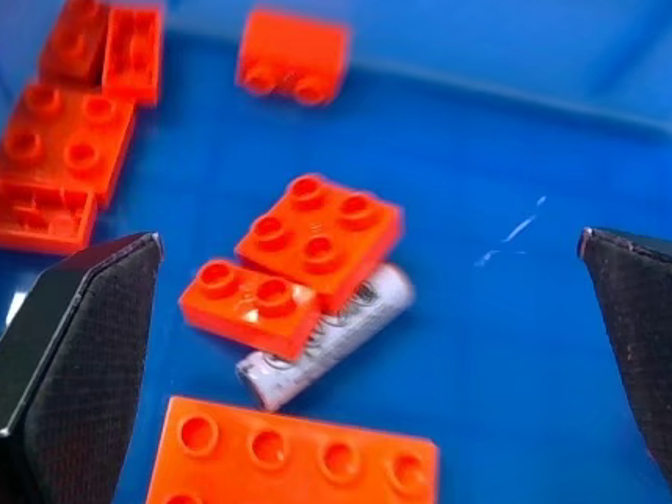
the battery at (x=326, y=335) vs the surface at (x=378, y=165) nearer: The battery at (x=326, y=335).
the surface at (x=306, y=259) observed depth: 156mm.
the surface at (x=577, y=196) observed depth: 211mm.
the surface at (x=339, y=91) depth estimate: 201mm.
